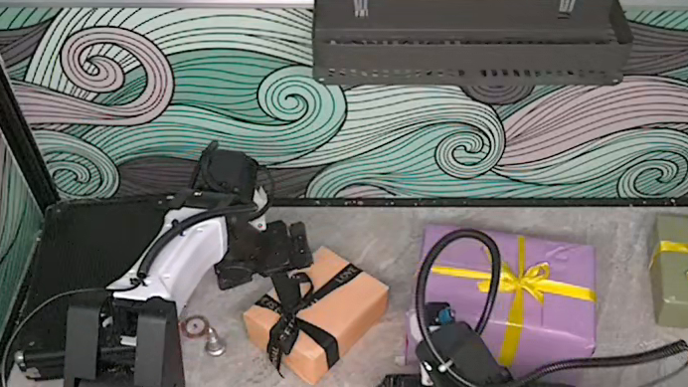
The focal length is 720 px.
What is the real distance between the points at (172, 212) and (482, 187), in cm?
63.4
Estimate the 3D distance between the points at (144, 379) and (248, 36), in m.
0.60
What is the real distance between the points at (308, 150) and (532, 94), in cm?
36.9
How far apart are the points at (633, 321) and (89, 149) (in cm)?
91.1
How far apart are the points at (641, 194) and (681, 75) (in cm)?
24.5
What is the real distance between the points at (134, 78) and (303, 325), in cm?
46.3
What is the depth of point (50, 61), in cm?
107.3
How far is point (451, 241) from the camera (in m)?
0.73
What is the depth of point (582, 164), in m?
1.23
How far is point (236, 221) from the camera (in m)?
0.82
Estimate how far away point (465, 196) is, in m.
1.26
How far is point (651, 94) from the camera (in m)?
1.11
